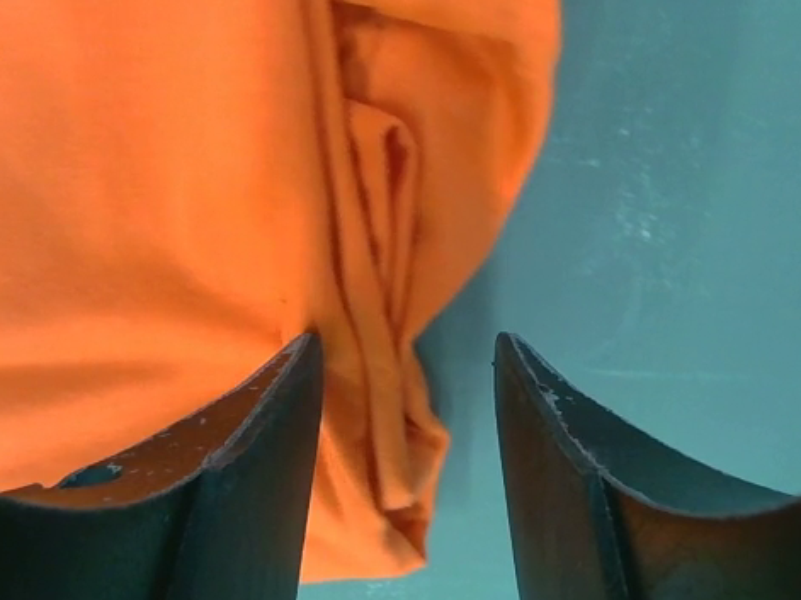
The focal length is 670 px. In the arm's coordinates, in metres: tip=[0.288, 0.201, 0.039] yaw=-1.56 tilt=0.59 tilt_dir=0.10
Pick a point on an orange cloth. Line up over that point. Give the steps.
Orange cloth: pixel (215, 94)
Spot straight below the gripper: (408, 347)
Gap right in the image: about -0.037 m
Gap up in the image: about 0.055 m
Image right, in the arm's axes = (cos(yaw), sin(yaw)) = (cos(-1.56), sin(-1.56)) = (0.011, -1.000)
Image up, in the arm's axes = (-sin(yaw), cos(yaw)) = (1.000, 0.011)
Move = gap right * image right + gap up * image up = -0.037 * (0.011, -1.000) + 0.055 * (1.000, 0.011) = (0.055, 0.038) m
New position = tip + move = (0.288, 0.201) + (0.055, 0.038) = (0.343, 0.239) m
Distance to move = sqrt(0.055^2 + 0.038^2) = 0.067 m
Already lined up (within 0.02 m)? 0.067 >= 0.02, so no
